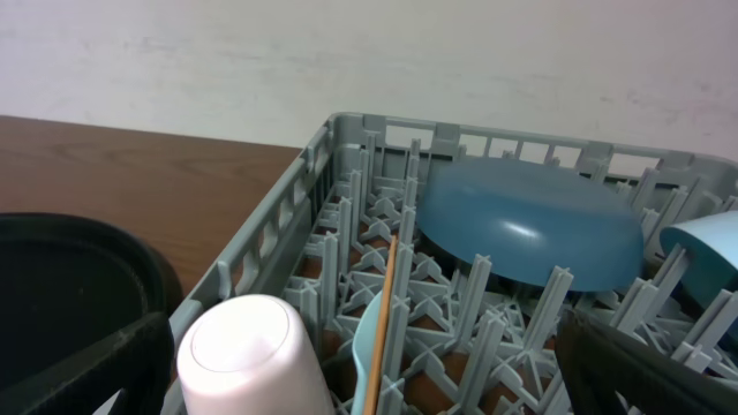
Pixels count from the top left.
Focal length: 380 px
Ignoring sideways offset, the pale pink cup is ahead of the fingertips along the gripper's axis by 4 cm.
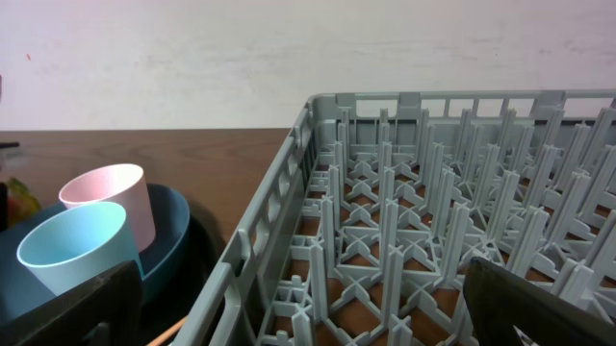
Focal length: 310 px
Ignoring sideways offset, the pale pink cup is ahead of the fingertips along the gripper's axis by 21 cm.
